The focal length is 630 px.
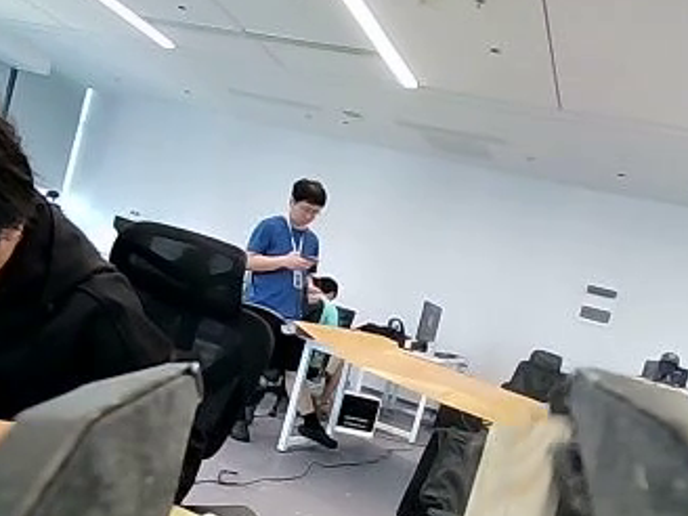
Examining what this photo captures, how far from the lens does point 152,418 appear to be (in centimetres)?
8.2

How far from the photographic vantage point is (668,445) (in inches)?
2.55

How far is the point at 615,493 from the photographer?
76 mm

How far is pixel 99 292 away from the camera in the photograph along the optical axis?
0.916 m

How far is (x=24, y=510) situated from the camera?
59mm

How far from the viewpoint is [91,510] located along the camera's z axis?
0.067m

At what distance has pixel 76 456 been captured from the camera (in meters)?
0.066

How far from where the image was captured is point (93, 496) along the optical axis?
68mm
